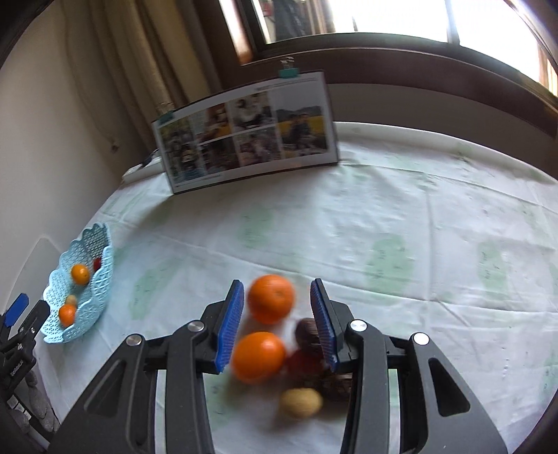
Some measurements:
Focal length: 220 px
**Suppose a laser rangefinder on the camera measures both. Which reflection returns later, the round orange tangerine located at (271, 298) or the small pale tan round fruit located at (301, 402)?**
The round orange tangerine.

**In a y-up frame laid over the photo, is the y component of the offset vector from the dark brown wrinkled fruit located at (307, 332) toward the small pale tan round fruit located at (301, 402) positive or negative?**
Negative.

